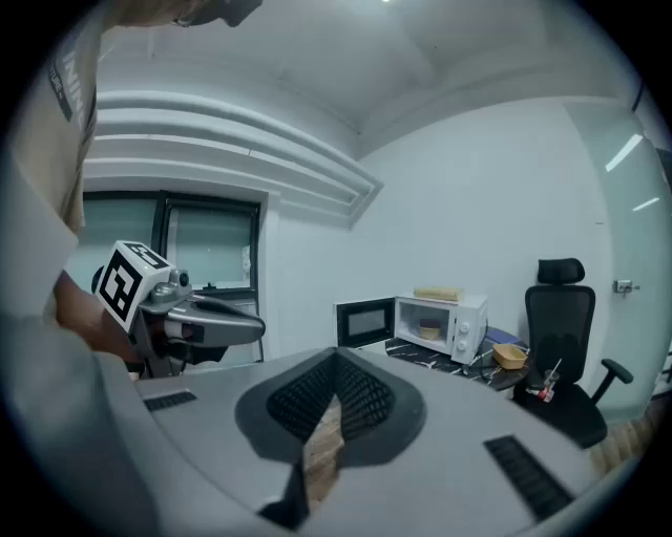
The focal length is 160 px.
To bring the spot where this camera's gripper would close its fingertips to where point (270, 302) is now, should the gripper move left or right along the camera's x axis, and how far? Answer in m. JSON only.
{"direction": "left", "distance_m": 0.553}

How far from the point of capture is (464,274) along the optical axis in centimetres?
98.0

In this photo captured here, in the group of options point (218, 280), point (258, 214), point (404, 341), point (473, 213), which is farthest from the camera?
point (258, 214)

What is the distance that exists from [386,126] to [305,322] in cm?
244.3

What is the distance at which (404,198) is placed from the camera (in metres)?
1.359

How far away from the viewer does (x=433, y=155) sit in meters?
1.122

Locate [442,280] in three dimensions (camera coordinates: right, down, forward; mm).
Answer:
(819, 99, 1103)

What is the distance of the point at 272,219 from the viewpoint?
1.265 m

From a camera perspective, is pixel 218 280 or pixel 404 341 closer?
pixel 404 341

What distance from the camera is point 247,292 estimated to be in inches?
53.42

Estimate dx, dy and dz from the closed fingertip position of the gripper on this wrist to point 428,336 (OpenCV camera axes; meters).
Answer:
(0.462, 0.288, 0.585)

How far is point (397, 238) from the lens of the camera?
141.9cm

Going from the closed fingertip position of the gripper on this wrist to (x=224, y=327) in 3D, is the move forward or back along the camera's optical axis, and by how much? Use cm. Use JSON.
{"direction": "forward", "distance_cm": 2.6}

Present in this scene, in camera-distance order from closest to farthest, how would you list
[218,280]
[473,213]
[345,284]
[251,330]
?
[251,330]
[473,213]
[218,280]
[345,284]

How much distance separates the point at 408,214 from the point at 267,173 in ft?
4.438

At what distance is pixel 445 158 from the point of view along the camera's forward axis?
1041 millimetres

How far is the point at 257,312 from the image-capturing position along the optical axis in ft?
4.575

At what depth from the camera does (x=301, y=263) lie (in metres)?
1.513

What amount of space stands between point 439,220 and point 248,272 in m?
1.753

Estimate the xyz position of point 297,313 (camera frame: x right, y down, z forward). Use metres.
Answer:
(-0.383, 0.434, 1.462)

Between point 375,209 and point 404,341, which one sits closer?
point 404,341

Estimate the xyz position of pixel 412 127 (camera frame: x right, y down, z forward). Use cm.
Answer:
(78.5, -148.5, 125.0)

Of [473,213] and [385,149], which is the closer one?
[473,213]

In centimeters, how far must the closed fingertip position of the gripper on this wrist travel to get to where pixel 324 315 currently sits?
161.8

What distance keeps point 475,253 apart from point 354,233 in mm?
1254

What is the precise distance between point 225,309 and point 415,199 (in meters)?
1.541

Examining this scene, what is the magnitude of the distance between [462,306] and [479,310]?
0.068m
